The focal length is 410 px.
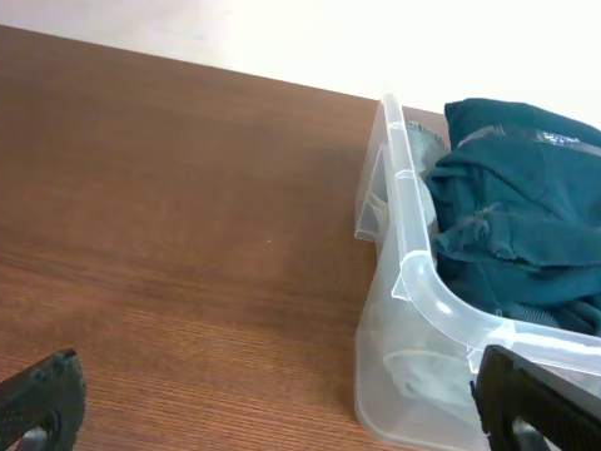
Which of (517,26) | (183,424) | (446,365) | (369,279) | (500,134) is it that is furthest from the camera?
(517,26)

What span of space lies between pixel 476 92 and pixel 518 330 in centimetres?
52.4

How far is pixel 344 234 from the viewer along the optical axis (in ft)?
1.183

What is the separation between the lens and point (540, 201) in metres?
0.241

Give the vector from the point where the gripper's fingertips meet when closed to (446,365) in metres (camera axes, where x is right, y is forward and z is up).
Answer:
(0.060, 0.063, -0.020)

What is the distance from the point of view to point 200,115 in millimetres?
472

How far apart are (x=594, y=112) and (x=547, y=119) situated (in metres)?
0.380

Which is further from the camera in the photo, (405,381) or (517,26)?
(517,26)

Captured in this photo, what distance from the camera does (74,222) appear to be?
314 millimetres

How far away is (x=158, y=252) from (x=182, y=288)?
40 millimetres

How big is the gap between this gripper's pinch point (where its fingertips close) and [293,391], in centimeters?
16.5

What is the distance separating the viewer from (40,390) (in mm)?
76

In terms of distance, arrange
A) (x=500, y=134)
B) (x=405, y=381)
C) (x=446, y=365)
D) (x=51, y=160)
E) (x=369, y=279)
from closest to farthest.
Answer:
1. (x=446, y=365)
2. (x=405, y=381)
3. (x=500, y=134)
4. (x=369, y=279)
5. (x=51, y=160)

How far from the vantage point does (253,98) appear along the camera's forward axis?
1.732 ft

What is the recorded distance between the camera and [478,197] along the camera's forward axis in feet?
0.829

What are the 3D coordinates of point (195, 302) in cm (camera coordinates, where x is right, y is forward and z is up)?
(-7.3, 28.0, -5.4)

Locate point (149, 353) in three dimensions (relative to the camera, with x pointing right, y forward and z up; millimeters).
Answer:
(-93, 246, -79)

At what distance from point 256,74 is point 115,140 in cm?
25.4

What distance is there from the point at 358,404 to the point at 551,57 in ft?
1.753

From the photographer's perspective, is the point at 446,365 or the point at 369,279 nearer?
the point at 446,365

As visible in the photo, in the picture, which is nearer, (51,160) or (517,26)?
(51,160)

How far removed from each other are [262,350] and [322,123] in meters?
0.325

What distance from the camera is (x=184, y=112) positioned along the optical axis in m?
0.470

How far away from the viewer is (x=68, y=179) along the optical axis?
13.77 inches

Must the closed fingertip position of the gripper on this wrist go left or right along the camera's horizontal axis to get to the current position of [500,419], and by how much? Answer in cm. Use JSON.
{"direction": "right", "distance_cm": 4.7}

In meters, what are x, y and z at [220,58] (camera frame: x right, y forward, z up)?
(-0.114, 0.574, 0.238)

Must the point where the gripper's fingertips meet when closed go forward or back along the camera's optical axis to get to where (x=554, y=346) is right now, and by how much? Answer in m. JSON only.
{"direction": "forward", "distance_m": 0.039}
